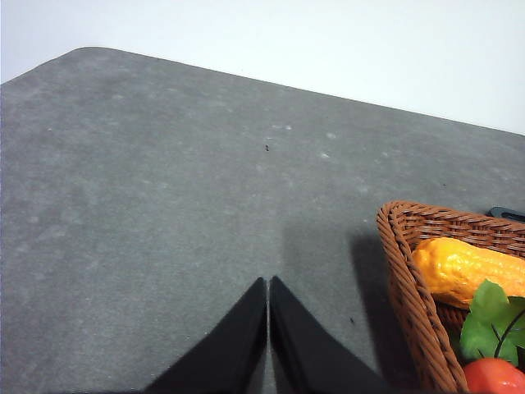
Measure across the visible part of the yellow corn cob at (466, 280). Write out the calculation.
True span ~ 4.5 cm
Edge pixels: (459, 307), (476, 247)
Span in pixels = sqrt((476 - 459)**2 + (307 - 247)**2) = 62 px
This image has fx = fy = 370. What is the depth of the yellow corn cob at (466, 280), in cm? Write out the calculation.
Distance from the camera = focal length * true span / span in pixels = 370 * 4.5 / 62 = 26.9 cm
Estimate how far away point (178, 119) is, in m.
0.505
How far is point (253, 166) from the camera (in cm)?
44.2
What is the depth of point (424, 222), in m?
0.307
